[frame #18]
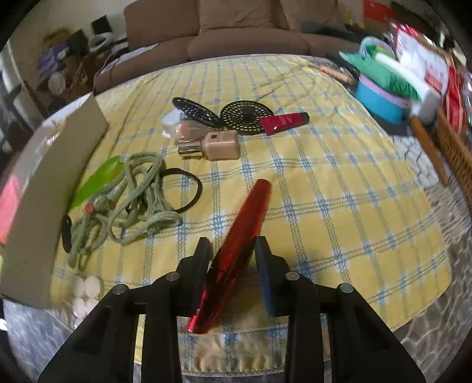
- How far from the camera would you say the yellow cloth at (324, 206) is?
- 137 millimeters.
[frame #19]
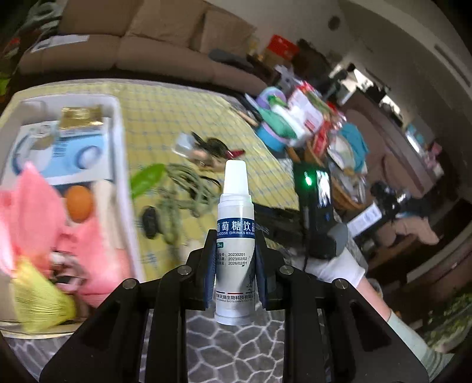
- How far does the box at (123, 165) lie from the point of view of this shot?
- 170 millimeters.
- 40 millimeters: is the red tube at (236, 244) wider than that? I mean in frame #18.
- No.
